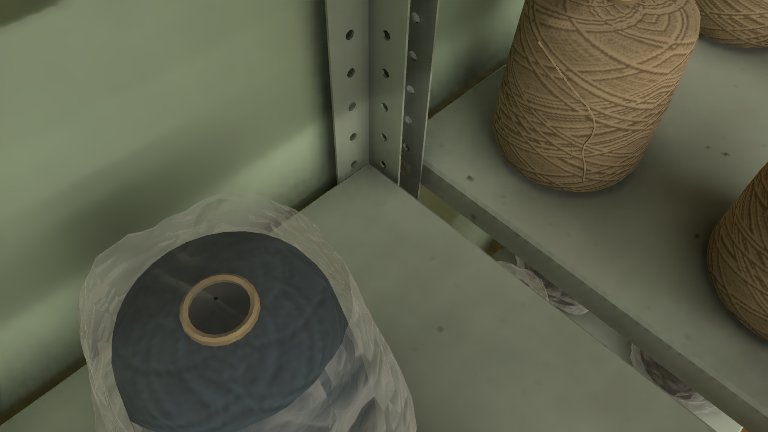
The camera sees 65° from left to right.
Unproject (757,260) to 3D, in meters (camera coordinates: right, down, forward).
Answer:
(0.255, 0.030, 0.409)

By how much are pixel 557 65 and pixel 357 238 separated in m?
0.202

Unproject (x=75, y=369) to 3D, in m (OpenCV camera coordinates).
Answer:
(-0.233, 0.116, 0.453)

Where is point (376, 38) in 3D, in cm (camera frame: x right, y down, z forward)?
(-0.5, -12.8, 43.2)

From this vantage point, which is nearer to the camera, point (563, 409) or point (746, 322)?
point (563, 409)

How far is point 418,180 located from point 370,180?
0.055 metres

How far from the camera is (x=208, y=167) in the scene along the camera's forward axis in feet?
1.405

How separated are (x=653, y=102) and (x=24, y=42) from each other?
40.2cm

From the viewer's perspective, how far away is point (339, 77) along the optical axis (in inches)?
17.38

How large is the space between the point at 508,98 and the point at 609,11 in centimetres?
10.5

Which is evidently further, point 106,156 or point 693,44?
point 693,44

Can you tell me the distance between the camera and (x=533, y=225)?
1.643 feet

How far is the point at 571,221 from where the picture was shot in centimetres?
50.4

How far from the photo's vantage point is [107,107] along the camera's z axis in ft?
1.112

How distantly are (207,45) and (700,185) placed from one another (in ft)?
1.405

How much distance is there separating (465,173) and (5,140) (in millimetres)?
350

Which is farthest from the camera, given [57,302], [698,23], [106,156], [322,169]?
[322,169]

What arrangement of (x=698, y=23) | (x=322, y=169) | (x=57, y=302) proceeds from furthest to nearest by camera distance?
(x=322, y=169), (x=698, y=23), (x=57, y=302)

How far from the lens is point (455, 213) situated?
0.855 m

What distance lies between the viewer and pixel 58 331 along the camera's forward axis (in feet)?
1.365

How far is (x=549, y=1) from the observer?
432 millimetres

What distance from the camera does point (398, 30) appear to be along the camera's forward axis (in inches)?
16.09

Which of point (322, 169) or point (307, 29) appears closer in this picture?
point (307, 29)
